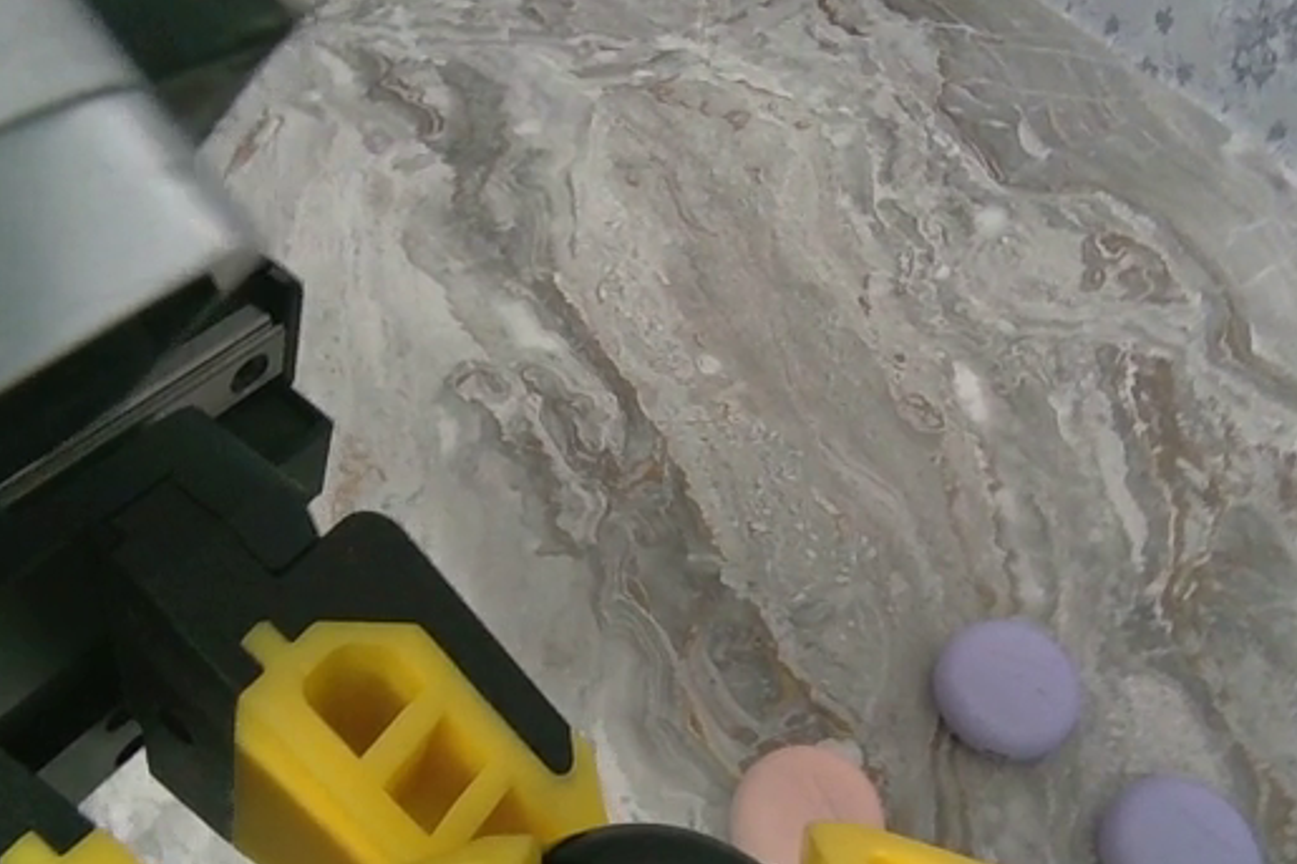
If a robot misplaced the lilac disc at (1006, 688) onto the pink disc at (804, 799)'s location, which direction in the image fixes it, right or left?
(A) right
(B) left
A
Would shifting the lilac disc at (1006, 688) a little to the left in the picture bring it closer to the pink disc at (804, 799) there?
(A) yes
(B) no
A
